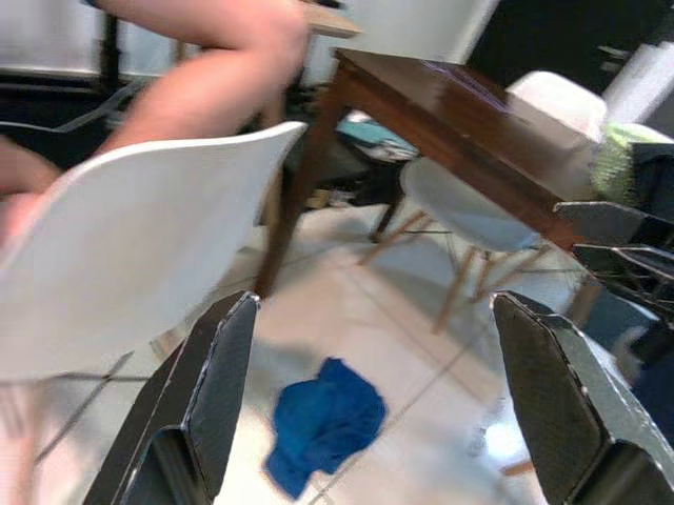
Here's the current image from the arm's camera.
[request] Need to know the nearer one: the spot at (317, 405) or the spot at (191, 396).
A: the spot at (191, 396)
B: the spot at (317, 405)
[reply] A: the spot at (191, 396)
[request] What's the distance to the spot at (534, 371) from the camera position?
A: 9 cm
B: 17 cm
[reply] A: 9 cm
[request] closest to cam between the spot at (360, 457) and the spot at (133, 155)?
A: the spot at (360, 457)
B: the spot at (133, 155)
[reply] B: the spot at (133, 155)
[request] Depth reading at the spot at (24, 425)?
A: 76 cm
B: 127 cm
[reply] A: 76 cm
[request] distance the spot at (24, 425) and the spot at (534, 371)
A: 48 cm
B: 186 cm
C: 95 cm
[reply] C: 95 cm
